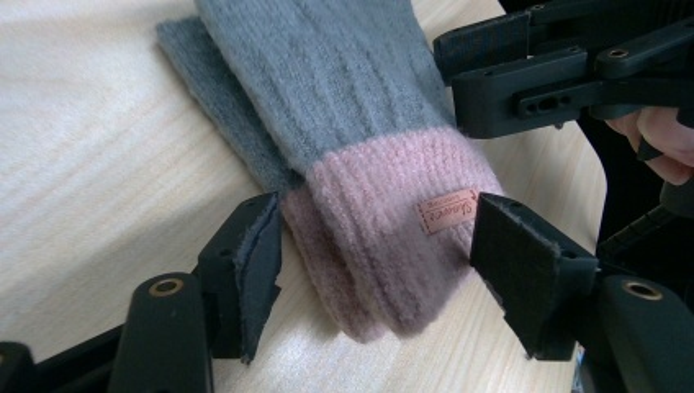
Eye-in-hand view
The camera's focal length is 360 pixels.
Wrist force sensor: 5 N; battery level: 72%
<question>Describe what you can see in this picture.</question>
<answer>A pair of grey and pink knitted items, probably gloves or socks, lies on a pale wood-grain surface, with black gripper jaws around them and part of a person's hand at the right edge.</answer>
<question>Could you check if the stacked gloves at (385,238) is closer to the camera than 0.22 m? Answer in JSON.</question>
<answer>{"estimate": true}</answer>
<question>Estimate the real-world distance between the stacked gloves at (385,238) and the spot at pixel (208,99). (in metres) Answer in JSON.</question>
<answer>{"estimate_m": 0.069}</answer>
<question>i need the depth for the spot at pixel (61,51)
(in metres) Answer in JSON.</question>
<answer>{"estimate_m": 0.097}</answer>
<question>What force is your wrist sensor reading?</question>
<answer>5 N</answer>
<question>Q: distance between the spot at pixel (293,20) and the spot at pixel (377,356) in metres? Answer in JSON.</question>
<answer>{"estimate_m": 0.119}</answer>
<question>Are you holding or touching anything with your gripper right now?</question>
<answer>The near gripper's jaws are open on either side of the knitted items, but I can't tell whether they are touching them.</answer>
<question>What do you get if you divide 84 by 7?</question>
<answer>84 divided by 7 is 12.</answer>
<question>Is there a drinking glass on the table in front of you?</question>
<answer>No, there is no drinking glass in view.</answer>
